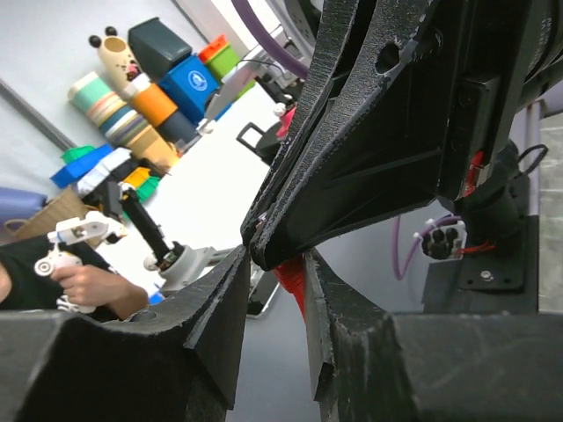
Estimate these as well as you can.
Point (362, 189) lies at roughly 0.140 m from the camera.
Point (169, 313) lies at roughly 0.075 m from the camera.
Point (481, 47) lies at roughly 0.117 m from the camera.
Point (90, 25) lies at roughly 2.334 m from the camera.
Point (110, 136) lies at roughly 2.256 m from the camera.
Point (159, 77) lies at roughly 2.557 m from the camera.
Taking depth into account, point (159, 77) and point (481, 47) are 2.801 m apart.
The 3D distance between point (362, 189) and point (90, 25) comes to 2.877 m.
